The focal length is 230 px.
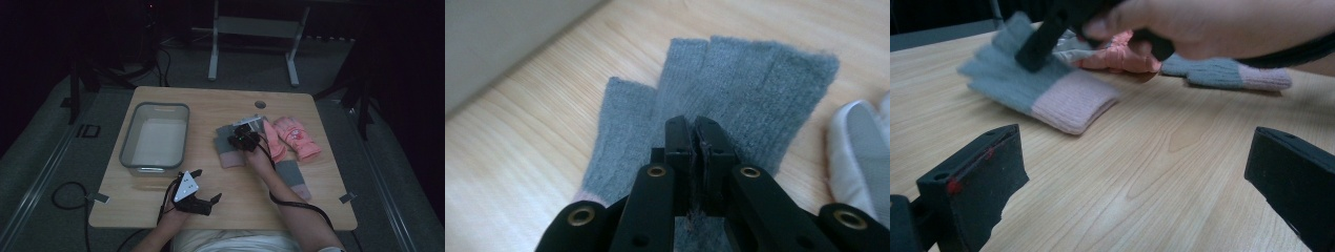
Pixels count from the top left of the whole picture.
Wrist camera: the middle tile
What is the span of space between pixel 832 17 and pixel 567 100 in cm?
23.0

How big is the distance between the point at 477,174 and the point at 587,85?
0.093m

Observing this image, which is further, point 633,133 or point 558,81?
point 558,81

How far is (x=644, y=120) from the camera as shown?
125 millimetres

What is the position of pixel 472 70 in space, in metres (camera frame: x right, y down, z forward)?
(-0.138, -0.039, 0.160)

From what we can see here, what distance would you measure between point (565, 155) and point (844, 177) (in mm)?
163

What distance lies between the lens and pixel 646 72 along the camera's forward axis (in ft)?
0.582

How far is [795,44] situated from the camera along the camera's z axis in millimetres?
183

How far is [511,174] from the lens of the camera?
0.481 feet

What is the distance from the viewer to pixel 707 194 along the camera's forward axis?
74 mm

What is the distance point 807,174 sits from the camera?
137 mm

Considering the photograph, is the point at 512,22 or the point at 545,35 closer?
the point at 512,22

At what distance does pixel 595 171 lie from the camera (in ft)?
0.400

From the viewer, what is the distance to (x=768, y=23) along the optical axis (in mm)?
195

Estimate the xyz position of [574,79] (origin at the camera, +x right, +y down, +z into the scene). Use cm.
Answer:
(-7.3, -3.7, 17.9)

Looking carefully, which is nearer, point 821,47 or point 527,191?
point 527,191

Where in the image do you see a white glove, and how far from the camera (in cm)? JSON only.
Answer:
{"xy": [859, 152], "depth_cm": 11.8}

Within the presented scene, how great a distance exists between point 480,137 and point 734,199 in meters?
0.178
